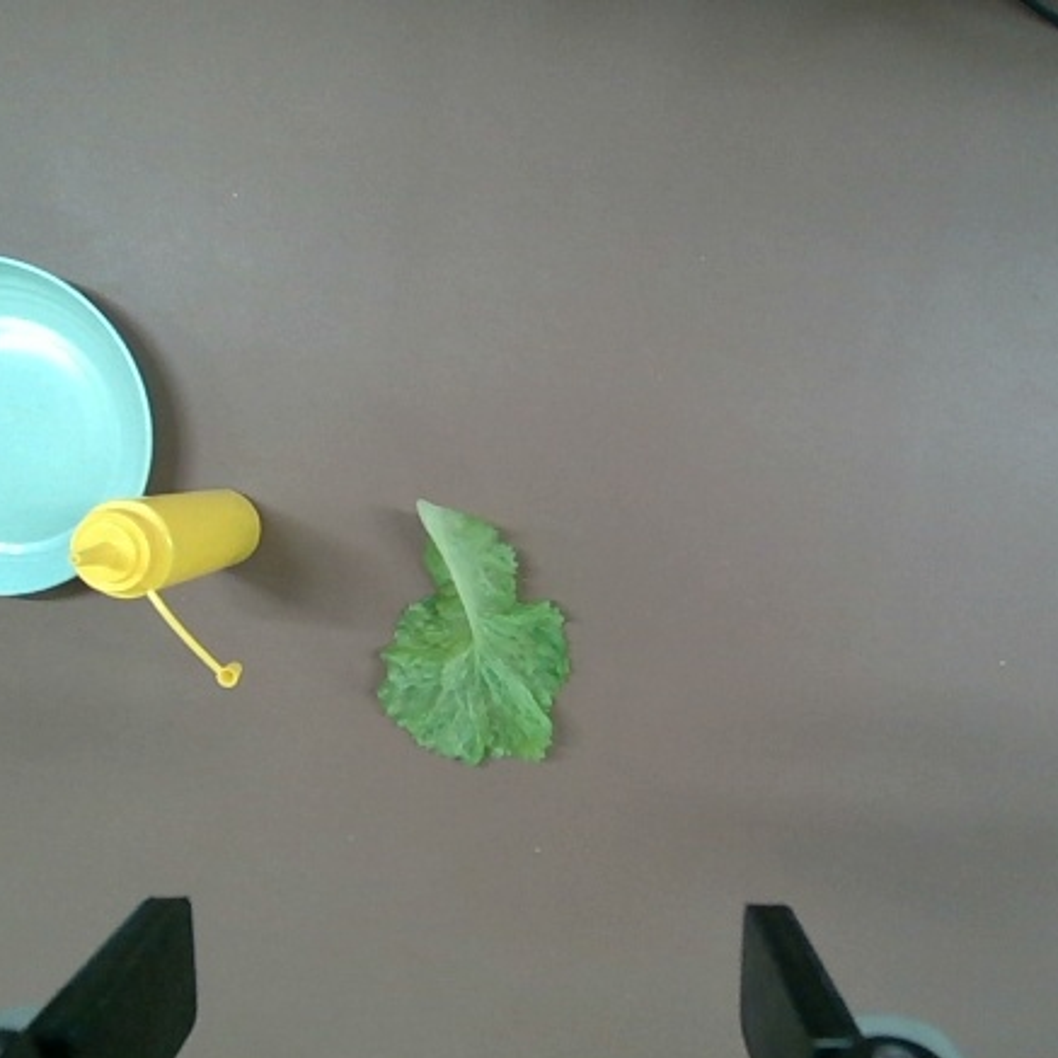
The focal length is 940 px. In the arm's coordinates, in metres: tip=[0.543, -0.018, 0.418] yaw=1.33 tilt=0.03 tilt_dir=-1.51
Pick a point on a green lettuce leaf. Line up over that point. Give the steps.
Green lettuce leaf: at (475, 659)
Where the gripper would land: (535, 596)
Offset right in the picture ~ -0.036 m
Offset up in the picture ~ -0.036 m
Picture right, in the arm's axes = (cos(yaw), sin(yaw)) = (cos(1.33), sin(1.33)) = (0.238, 0.971)
Picture up, in the arm's axes = (-sin(yaw), cos(yaw)) = (-0.971, 0.238)
Move = offset right * picture right + offset up * picture up = -0.036 * (0.238, 0.971) + (-0.036) * (-0.971, 0.238) = (0.026, -0.044) m
Target = tip + move = (0.543, -0.018) + (0.026, -0.044) = (0.569, -0.062) m
Distance to move = sqrt(0.026**2 + (-0.044)**2) = 0.051 m
Lined up already (within 0.02 m)? 0.051 >= 0.02, so no
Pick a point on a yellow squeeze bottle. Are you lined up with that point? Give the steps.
Yellow squeeze bottle: at (141, 545)
Where the gripper would land: (535, 596)
Offset right in the picture ~ -0.178 m
Offset up in the picture ~ 0.046 m
Picture right, in the arm's axes = (cos(yaw), sin(yaw)) = (cos(1.33), sin(1.33)) = (0.238, 0.971)
Picture up, in the arm's axes = (-sin(yaw), cos(yaw)) = (-0.971, 0.238)
Move = offset right * picture right + offset up * picture up = -0.178 * (0.238, 0.971) + 0.046 * (-0.971, 0.238) = (-0.087, -0.162) m
Target = tip + move = (0.543, -0.018) + (-0.087, -0.162) = (0.456, -0.180) m
Distance to move = sqrt((-0.087)**2 + (-0.162)**2) = 0.184 m
Lined up (within 0.02 m)? 0.184 >= 0.02, so no
